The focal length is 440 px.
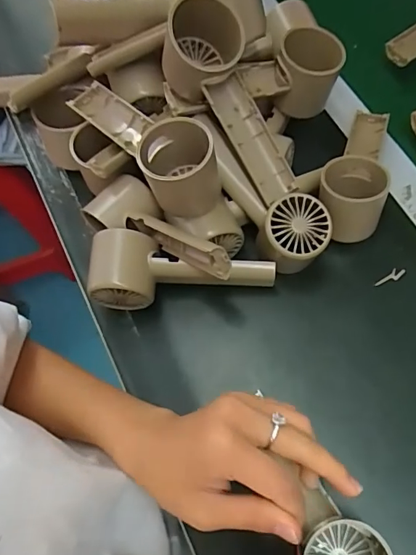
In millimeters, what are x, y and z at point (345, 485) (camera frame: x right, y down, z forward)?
(79, 119, 228)

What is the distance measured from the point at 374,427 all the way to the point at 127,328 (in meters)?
0.227

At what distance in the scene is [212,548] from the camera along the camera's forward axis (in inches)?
12.49

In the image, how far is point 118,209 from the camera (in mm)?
389

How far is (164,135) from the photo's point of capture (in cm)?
36.7

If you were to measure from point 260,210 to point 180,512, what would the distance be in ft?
0.798

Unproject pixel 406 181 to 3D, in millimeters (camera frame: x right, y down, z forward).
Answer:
(198, -89, 424)

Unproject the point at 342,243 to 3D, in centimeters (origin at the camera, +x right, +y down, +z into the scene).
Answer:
(12.6, -2.7, 39.3)

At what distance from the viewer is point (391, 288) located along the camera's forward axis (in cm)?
37.5

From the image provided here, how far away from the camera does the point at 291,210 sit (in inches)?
14.11

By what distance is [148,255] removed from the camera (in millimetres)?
380

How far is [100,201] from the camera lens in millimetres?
392

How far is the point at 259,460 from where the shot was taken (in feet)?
0.703

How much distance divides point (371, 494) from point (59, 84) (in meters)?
0.461

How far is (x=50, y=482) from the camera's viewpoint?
215mm
